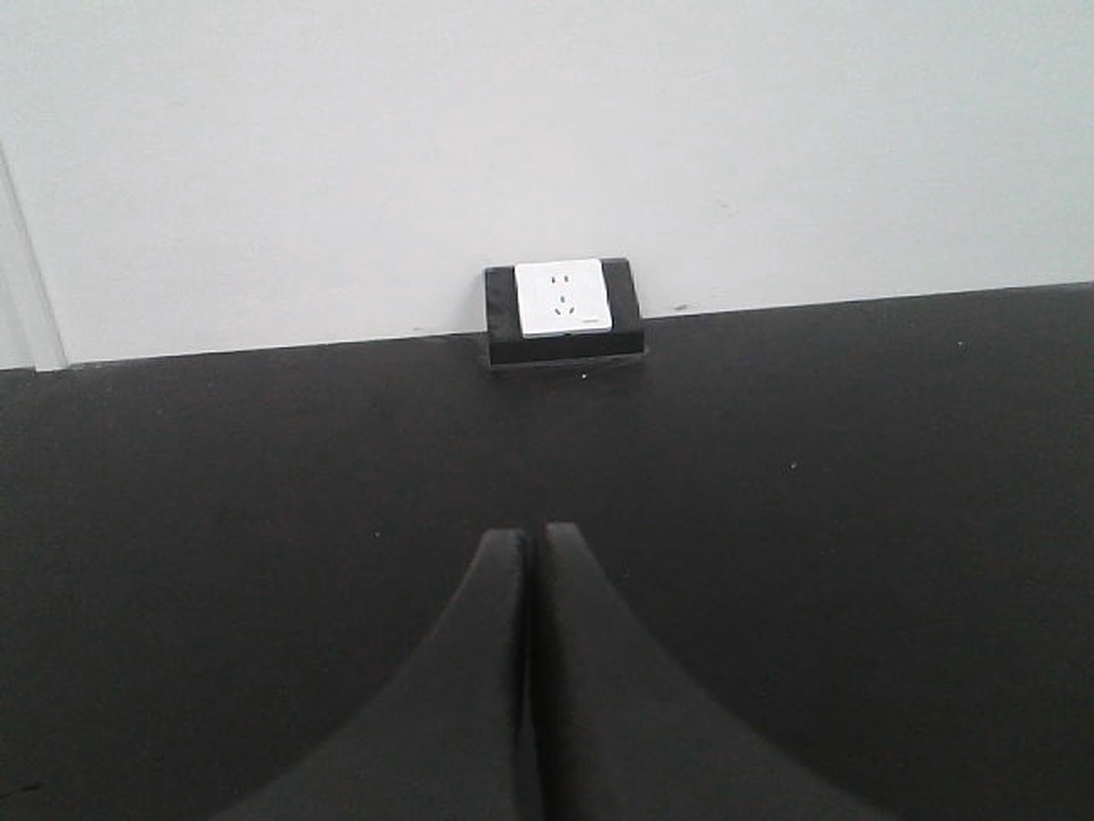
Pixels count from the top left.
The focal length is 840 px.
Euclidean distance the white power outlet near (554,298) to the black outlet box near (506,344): 7 centimeters
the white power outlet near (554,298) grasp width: 9 centimeters
